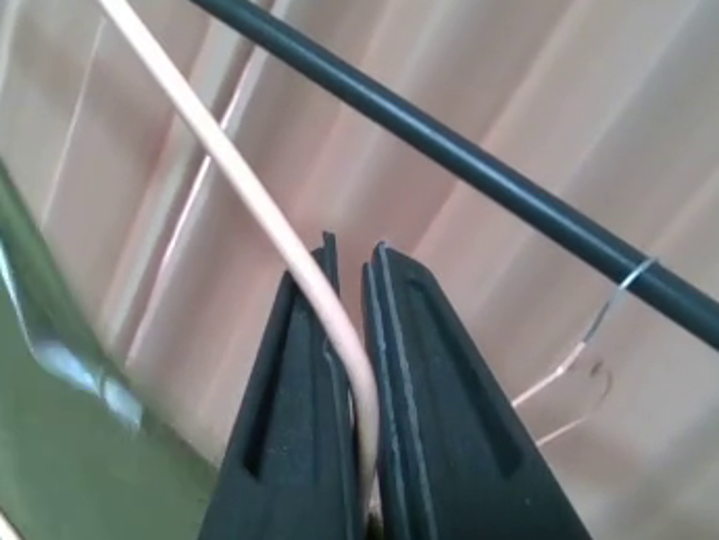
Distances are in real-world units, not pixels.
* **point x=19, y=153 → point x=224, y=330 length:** 0.358 metres
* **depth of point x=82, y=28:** 0.751 metres
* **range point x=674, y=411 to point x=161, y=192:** 0.605 metres
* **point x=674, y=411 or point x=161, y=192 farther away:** point x=161, y=192
